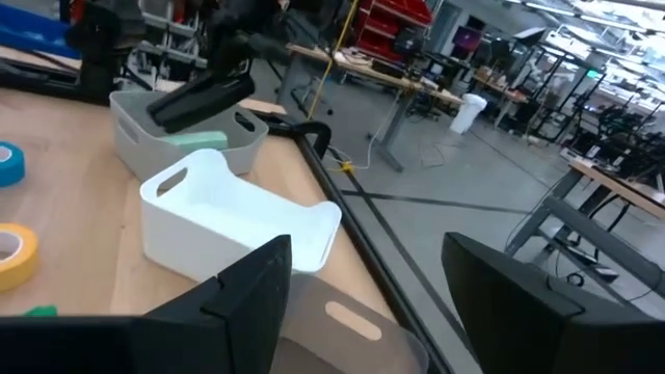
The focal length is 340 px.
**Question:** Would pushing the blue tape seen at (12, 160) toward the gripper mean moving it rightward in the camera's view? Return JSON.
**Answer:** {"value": "yes"}

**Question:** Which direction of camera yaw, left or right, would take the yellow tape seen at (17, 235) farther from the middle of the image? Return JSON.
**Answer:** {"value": "right"}

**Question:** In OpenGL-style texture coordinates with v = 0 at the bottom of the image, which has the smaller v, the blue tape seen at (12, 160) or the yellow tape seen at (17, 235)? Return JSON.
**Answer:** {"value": "the yellow tape"}

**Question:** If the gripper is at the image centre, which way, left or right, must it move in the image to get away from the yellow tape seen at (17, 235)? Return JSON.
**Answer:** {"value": "right"}

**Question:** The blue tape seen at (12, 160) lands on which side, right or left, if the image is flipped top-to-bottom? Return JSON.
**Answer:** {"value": "left"}

